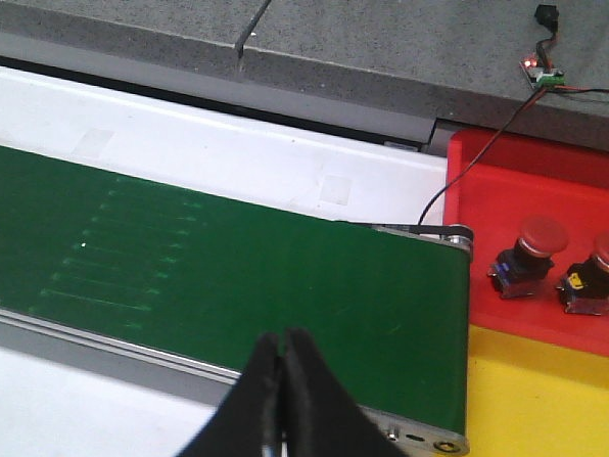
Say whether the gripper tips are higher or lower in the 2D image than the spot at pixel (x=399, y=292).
lower

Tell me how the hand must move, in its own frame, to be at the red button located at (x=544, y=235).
right: 21.0 centimeters, then down: 7.1 centimeters, then forward: 27.5 centimeters

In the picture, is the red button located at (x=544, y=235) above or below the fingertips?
above

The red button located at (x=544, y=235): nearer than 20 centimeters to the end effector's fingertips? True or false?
false

